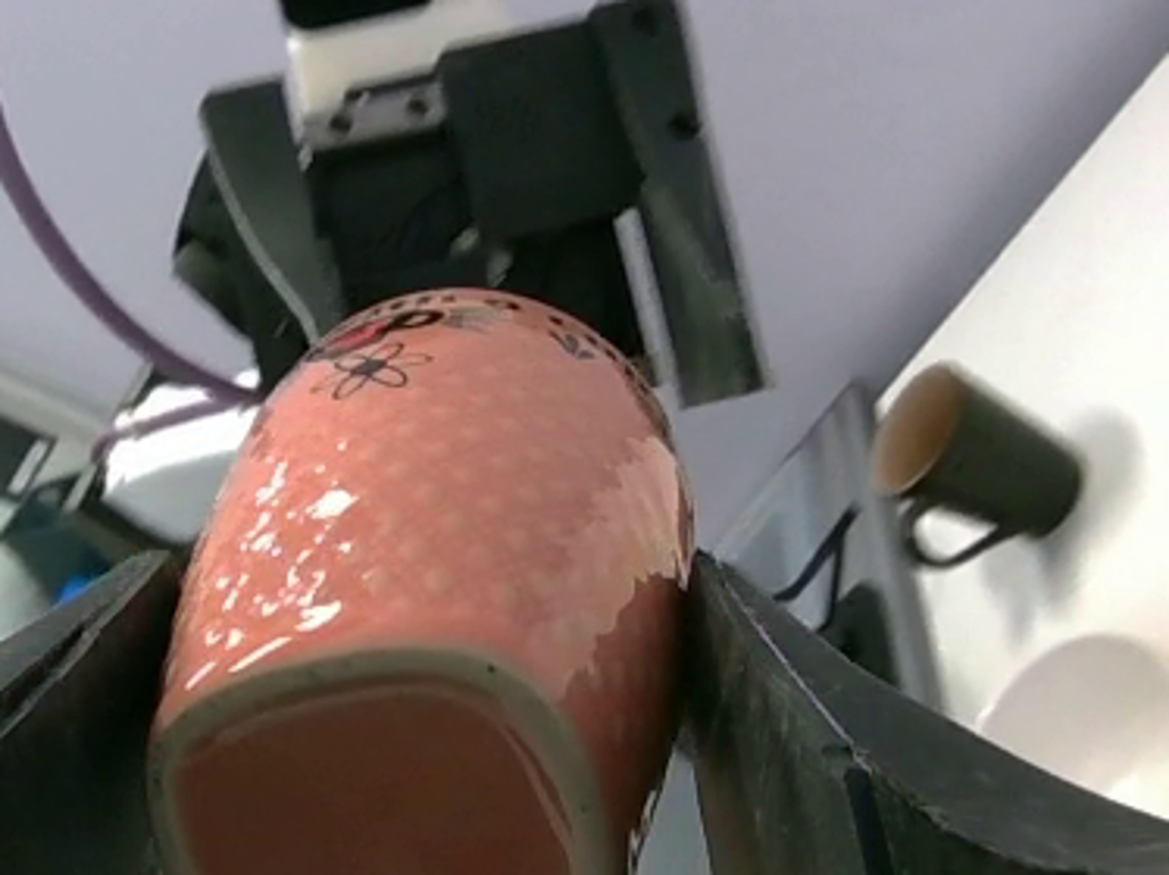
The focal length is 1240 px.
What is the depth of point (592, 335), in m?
0.165
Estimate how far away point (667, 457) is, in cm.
15.2
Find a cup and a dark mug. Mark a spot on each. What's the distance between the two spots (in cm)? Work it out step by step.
Cup: at (411, 735), depth ≈ 11.0 cm
Dark mug: at (967, 454), depth ≈ 55.7 cm
Offset in the image plane ≈ 23.0 cm
Depth offset = 55.7 - 11.0 = 44.7 cm
Total distance = √(offset in the image plane² + depth offset²) = √(23.0² + 44.7²) = 50.3 cm
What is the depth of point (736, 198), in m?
0.794
